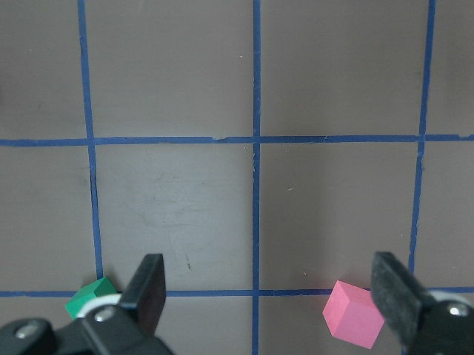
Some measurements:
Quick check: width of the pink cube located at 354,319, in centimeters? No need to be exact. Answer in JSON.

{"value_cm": 8}

